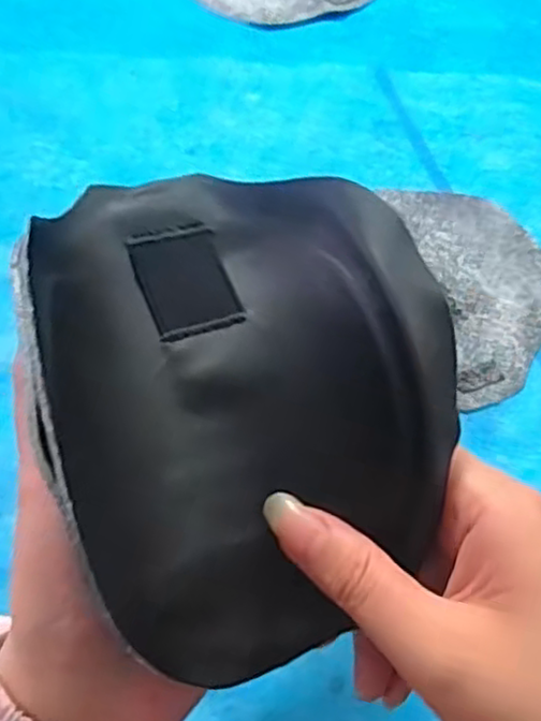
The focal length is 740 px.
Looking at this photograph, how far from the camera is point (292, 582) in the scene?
0.210 m

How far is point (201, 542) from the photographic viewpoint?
198mm

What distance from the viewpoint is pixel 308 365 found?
0.689 ft

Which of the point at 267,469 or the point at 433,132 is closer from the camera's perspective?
the point at 267,469

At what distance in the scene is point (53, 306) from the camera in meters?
0.190

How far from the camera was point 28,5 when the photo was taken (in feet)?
1.913

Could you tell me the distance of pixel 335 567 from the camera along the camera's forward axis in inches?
7.69

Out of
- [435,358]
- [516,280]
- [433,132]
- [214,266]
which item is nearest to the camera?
[435,358]

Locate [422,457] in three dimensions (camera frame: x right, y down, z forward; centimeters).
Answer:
(4.1, 2.6, 19.4)

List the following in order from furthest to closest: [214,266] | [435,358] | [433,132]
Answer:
[433,132] > [214,266] > [435,358]

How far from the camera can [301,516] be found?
204 millimetres

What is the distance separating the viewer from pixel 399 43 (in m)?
0.517

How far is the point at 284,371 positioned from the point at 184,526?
0.052 m

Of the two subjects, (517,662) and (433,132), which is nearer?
(517,662)

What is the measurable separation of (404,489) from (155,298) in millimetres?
92

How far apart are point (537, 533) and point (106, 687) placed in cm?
12.2

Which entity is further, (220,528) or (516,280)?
(516,280)

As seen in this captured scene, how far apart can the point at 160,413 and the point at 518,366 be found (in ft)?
0.767

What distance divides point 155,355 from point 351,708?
172mm

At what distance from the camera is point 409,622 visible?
0.598 feet

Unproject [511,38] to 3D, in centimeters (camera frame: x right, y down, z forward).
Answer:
(16.3, -21.5, 51.1)

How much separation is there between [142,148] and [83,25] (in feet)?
0.460

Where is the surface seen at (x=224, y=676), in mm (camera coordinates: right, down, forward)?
(-13, 87, 196)
